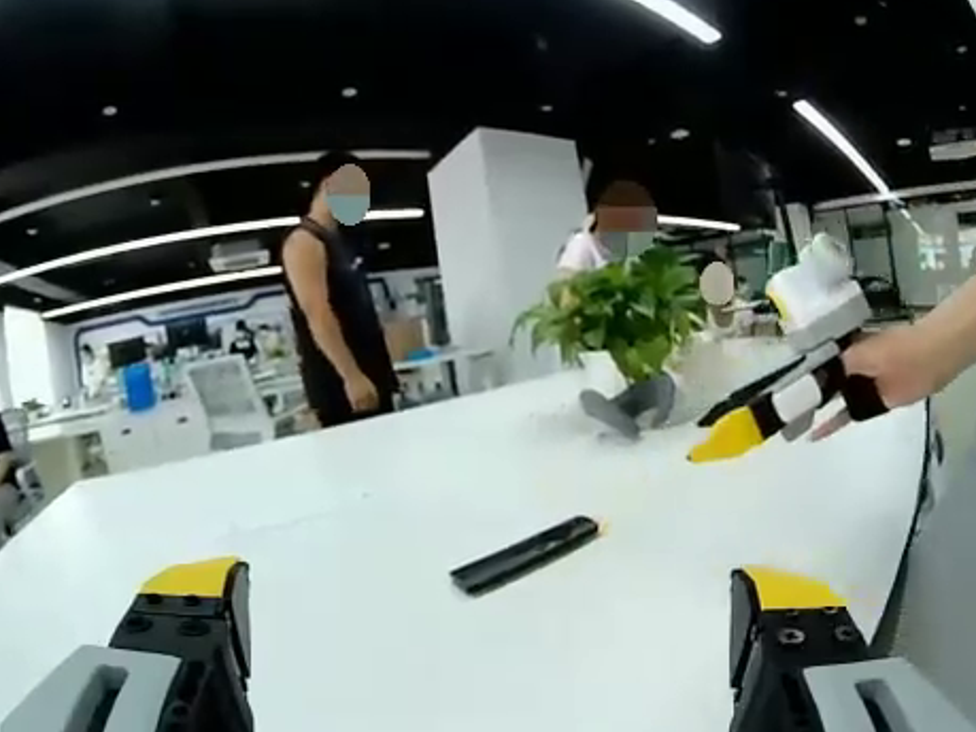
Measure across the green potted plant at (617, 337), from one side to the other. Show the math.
True size ~ 21.5 cm
Edges: (595, 271), (632, 382)
Apparent size = sqrt((632 - 595)**2 + (382 - 271)**2) = 117 px
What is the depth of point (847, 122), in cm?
288.6
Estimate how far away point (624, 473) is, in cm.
55.3
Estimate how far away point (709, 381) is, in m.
0.74
